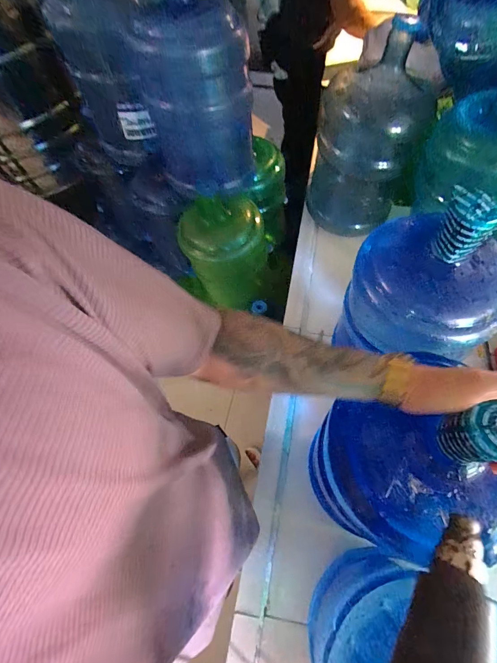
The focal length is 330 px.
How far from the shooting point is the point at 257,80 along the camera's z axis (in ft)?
7.22

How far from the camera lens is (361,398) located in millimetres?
352

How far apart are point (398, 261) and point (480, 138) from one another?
0.46 meters

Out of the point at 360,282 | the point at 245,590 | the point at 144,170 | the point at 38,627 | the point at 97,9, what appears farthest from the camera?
the point at 144,170

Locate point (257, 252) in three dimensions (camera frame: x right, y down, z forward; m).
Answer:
(0.034, -0.235, 0.953)

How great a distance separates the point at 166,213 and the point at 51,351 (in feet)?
2.95

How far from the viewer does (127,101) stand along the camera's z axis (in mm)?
830

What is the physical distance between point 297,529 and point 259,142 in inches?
44.47

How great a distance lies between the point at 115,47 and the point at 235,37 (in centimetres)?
26.4

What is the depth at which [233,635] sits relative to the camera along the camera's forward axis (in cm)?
58.9

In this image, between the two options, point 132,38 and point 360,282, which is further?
point 132,38

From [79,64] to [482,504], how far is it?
1.12m

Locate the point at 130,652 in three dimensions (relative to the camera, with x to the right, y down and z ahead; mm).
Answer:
(-79, 220, 233)

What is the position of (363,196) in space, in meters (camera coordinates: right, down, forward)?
(0.327, -0.383, 0.883)

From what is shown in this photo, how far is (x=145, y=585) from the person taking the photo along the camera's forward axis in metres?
0.26

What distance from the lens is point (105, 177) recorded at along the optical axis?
3.474 feet

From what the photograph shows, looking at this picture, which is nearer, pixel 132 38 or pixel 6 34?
pixel 132 38

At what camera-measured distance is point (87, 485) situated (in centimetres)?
19.1

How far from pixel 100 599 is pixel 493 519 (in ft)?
1.20

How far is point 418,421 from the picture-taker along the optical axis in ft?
1.16

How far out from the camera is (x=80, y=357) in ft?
0.66

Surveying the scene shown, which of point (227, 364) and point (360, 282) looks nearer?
point (227, 364)

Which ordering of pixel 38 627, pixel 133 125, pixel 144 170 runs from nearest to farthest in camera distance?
pixel 38 627 < pixel 133 125 < pixel 144 170
